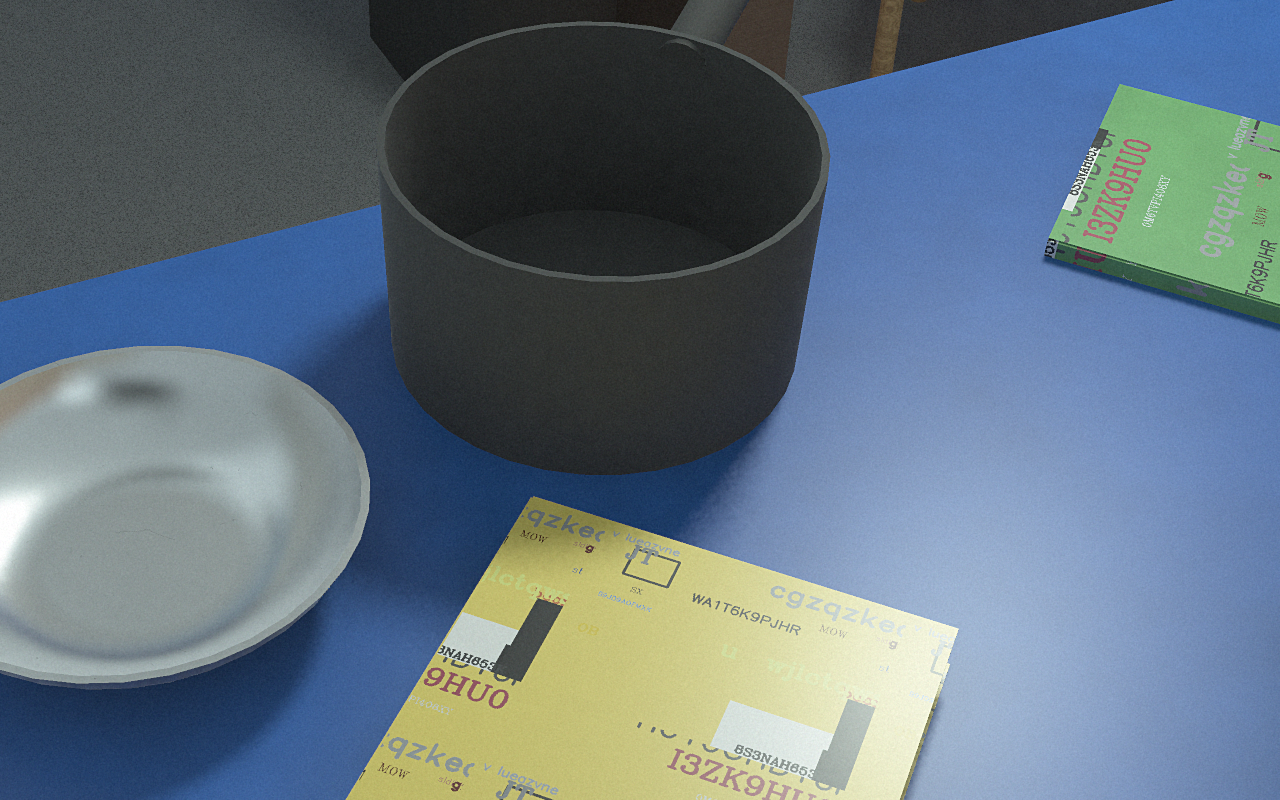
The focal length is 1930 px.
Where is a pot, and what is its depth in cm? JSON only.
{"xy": [600, 199], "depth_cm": 84.0}
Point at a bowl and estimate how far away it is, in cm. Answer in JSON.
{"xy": [165, 513], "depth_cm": 69.4}
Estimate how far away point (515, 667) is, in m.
0.630
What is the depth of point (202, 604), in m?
0.663
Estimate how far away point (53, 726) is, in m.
0.627
